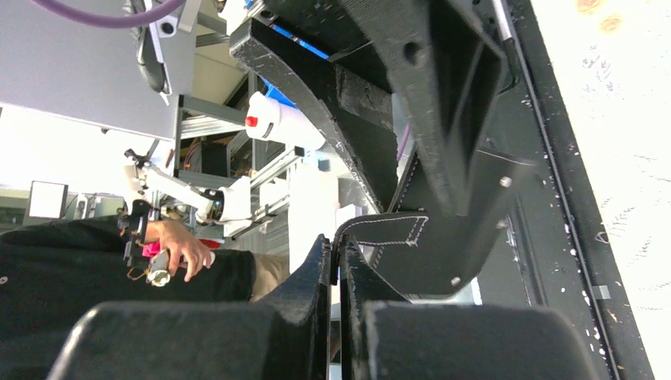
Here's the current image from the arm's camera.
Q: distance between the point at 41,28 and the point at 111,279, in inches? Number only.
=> 72.3
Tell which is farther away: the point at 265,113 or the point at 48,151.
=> point at 48,151
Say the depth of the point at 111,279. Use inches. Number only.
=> 32.4
